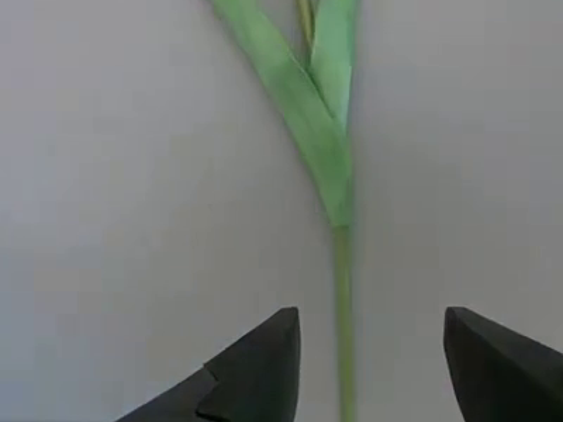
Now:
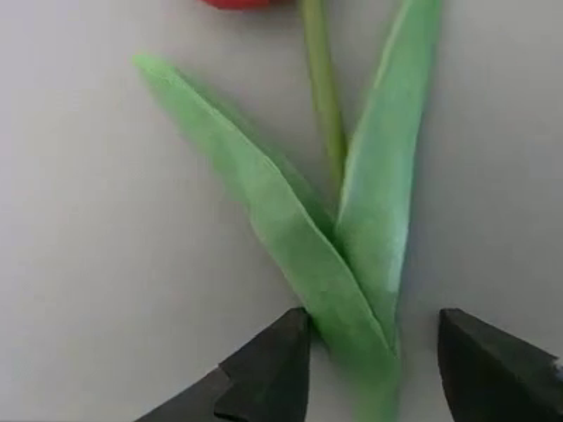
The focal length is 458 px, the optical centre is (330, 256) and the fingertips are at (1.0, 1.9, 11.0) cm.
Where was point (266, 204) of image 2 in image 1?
[268, 53]
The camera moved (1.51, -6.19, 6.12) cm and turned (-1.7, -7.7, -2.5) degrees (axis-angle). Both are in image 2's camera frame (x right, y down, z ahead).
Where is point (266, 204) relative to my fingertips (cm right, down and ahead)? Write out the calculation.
In image 1: (268, 53)
Lens distortion: small
With the camera's turn undone = (268, 53) rotated by (1.7, 7.7, 2.5) degrees = (339, 37)
Disparity in y = 37 − 204 = -167 px
Pixels from centre = 37 − 256 = -219 px
Depth = (focal length × move down − pixels from centre × move ahead) ÷ disparity = (458 × (-6.19) − (-219) × 6.12) ÷ (-167) = (-2835.02 − (-1340.28)) ÷ (-167) = -1494.74 ÷ (-167) = 9.0 cm
Right of the camera = (x − centre x) × depth ÷ focal length = (266 − 330) × 9.0 ÷ 458 = -1.3 cm
Down from the camera = (y − centre y) × depth ÷ focal length = (204 − 256) × 9.0 ÷ 458 = -1.0 cm
Offset = (right, down, depth) − fingertips = (-1.3, -1.0, 9.0) − (1.0, 1.9, 11.0) = (-2.3, -2.9, -2.0) cm
If I closed now, would that point be between the fingertips? no
